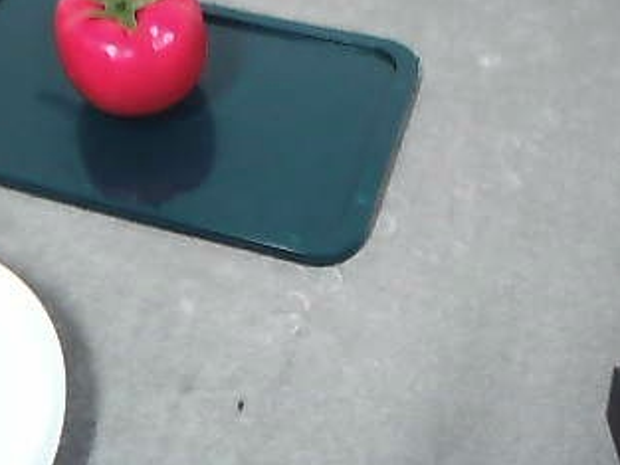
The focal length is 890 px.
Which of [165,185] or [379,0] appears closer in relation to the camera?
[165,185]

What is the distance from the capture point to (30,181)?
0.435 m

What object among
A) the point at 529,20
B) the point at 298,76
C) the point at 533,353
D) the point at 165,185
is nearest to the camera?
the point at 533,353

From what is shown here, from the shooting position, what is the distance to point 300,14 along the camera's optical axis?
531 mm

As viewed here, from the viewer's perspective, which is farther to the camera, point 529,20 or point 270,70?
point 529,20

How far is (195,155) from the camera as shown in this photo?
453mm

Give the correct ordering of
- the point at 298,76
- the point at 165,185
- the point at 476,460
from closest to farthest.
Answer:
the point at 476,460 < the point at 165,185 < the point at 298,76

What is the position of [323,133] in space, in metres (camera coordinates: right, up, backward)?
(0.007, 0.052, -0.464)

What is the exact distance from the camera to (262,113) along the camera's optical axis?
0.473 m

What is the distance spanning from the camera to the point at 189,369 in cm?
38.3

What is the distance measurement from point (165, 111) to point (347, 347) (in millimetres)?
168

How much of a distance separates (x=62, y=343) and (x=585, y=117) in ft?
0.967

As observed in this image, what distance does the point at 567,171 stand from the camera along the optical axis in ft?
1.511

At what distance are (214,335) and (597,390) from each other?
164mm

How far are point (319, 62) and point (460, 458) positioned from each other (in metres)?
0.236

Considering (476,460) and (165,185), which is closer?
(476,460)

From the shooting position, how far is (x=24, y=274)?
16.12 inches

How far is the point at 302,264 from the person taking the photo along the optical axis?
0.418 m

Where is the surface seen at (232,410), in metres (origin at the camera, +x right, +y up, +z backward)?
(-0.032, -0.073, -0.372)

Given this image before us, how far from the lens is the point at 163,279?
0.411 metres

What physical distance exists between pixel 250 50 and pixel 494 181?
157 mm

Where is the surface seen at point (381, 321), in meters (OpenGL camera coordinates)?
(0.032, -0.040, -0.402)

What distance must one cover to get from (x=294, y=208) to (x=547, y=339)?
0.130m
